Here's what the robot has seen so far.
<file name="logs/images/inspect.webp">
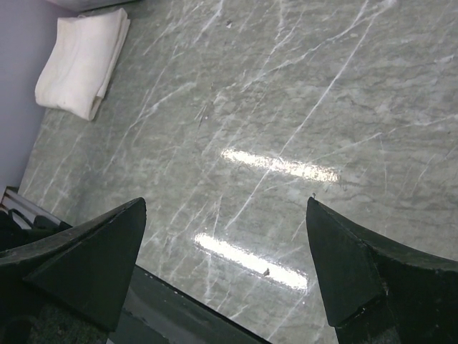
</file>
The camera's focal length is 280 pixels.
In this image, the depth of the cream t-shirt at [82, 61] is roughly 24.3 in.
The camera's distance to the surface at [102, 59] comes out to 23.1 in.
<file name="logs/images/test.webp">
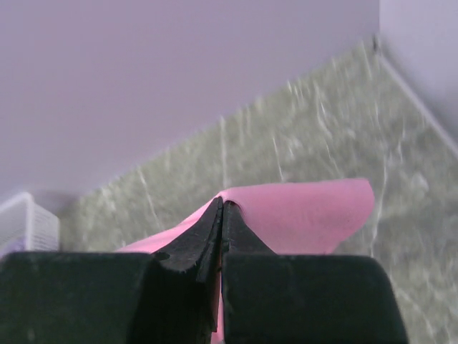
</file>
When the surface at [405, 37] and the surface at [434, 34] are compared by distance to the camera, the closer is the surface at [434, 34].
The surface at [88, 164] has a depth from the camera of 25.6 in.
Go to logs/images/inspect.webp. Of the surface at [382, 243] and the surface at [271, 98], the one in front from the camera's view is the surface at [382, 243].
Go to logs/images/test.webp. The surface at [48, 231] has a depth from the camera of 26.6 in.
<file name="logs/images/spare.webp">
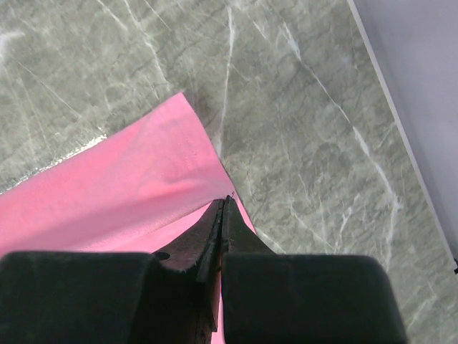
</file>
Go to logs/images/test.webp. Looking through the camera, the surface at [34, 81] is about 17.7 in away.
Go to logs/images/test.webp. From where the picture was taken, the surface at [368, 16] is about 20.3 in away.
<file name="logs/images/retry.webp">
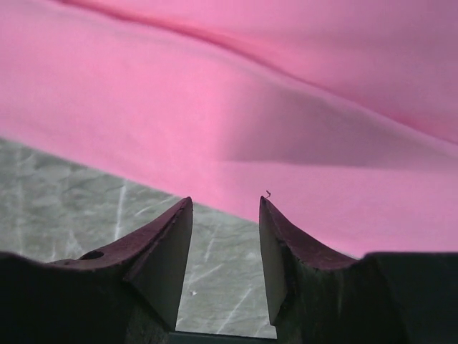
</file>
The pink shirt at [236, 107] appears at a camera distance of 6.5 in.
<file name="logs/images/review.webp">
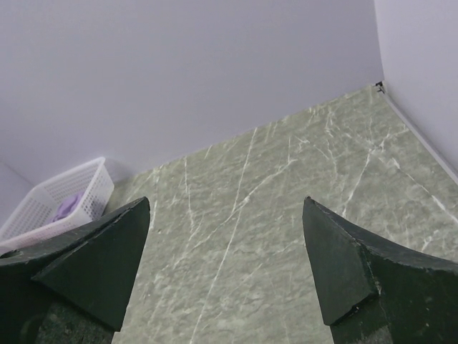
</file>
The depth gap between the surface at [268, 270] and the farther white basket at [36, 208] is 18.6 in.
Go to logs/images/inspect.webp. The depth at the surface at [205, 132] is 17.1 in.
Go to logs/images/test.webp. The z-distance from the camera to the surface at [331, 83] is 21.8 in.
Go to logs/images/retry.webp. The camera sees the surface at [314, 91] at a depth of 6.1 in.
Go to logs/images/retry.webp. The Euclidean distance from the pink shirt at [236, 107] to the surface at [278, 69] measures 1.2 in.
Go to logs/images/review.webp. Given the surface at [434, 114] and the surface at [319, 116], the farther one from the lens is the surface at [319, 116].
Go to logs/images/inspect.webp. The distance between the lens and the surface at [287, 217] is 13.6 in.
